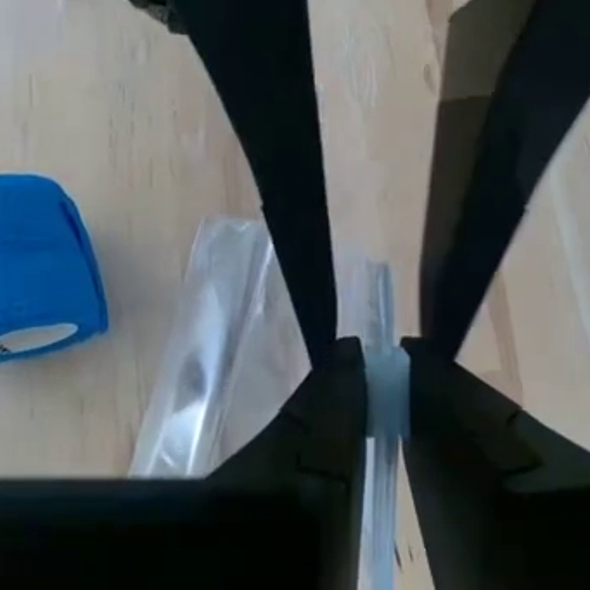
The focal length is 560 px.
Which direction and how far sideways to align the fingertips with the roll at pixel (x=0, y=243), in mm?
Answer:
113 millimetres left.
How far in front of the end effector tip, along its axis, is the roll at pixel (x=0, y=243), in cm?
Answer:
Around 7.1 centimetres.
